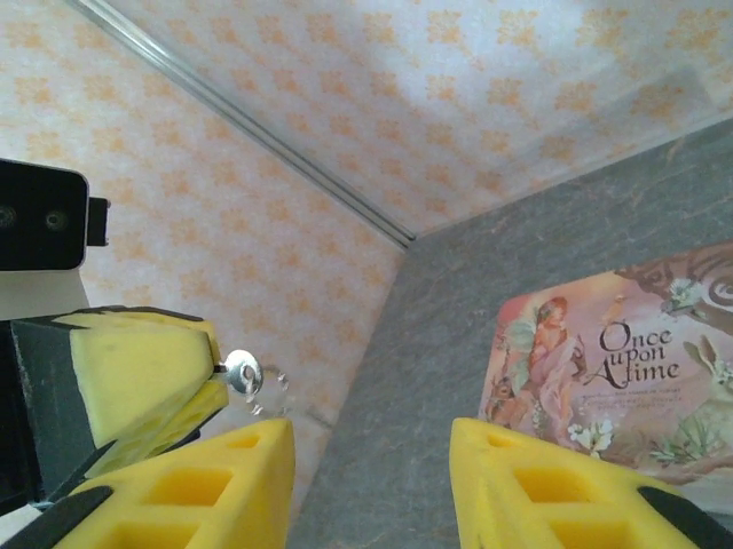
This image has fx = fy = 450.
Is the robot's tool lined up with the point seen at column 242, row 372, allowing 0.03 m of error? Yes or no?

no

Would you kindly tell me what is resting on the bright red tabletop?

The surface is actually grey, and a pink illustrated item is resting on it.

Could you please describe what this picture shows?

A wrist camera looks past yellow gripper fingers at a grey surface with a pink illustrated item on it, while another yellow gripper on the left holds a small shiny metal object in front of patterned wallpaper.

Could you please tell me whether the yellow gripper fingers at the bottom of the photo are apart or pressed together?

They are apart.

